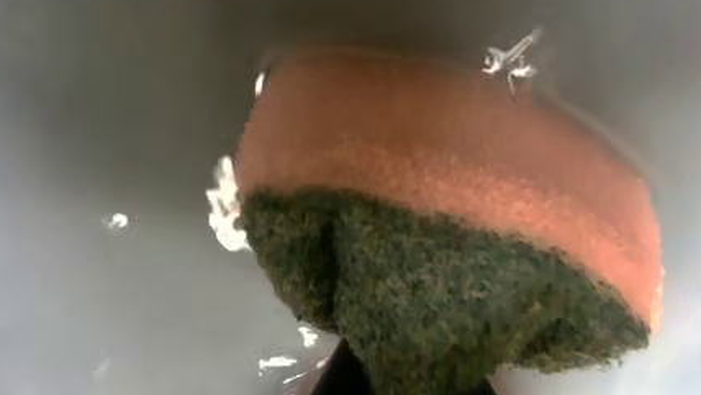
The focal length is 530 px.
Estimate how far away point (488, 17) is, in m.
0.063
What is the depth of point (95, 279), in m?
0.089
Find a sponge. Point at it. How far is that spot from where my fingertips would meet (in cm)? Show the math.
Where the fingertips would meet: pixel (398, 331), depth: about 9.5 cm
Sponge: pixel (451, 220), depth: about 6.3 cm
Forward = object depth - fingertip depth = 6.3 - 9.5 = -3.2 cm
Right of the fingertips: about 0.7 cm
Down from the fingertips: about -2.5 cm
Distance = sqrt(forward^2 + right^2 + down^2) = sqrt((-3.2)^2 + 0.7^2 + (-2.5)^2) = 4.1 cm
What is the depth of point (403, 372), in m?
0.064
